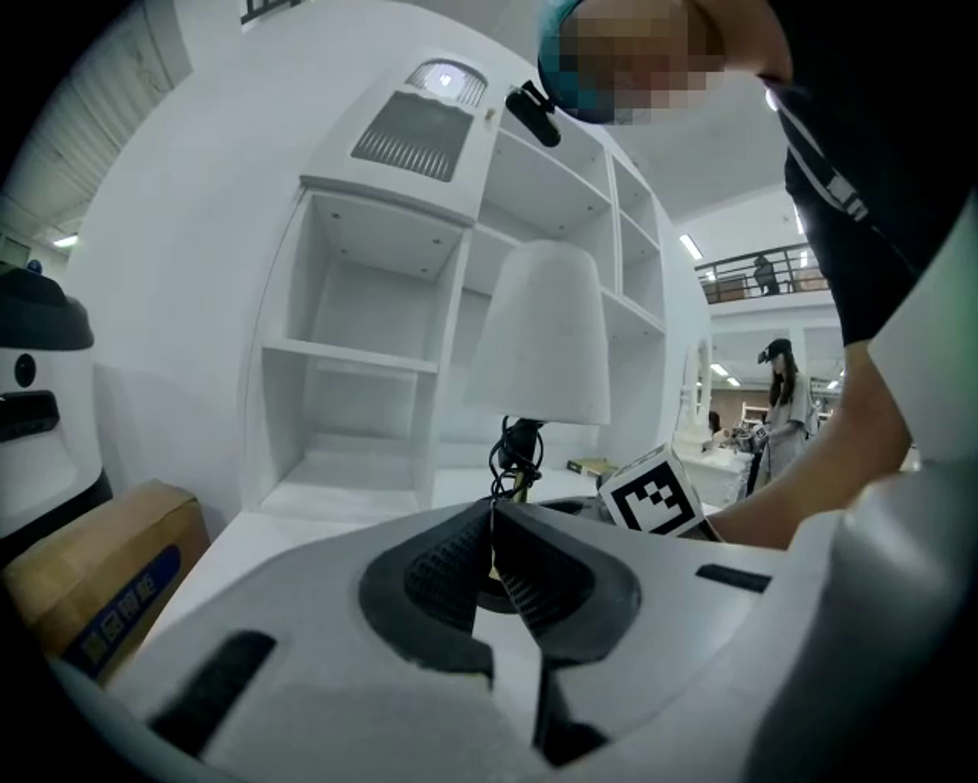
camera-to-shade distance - 0.176 metres
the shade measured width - 0.111 metres
